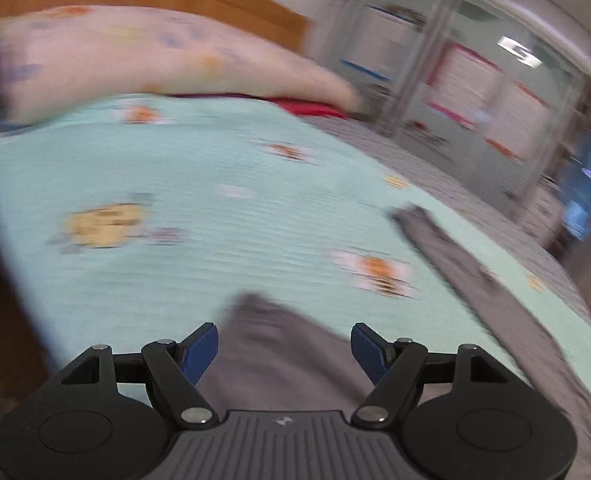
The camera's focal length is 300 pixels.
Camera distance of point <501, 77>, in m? 1.696 meters.
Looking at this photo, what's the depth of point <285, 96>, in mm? 1077 millimeters.
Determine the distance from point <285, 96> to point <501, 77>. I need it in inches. 78.2 inches.
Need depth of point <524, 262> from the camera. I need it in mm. 882 millimeters.
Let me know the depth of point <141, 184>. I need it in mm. 361 millimeters.
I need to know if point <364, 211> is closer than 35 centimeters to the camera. No.
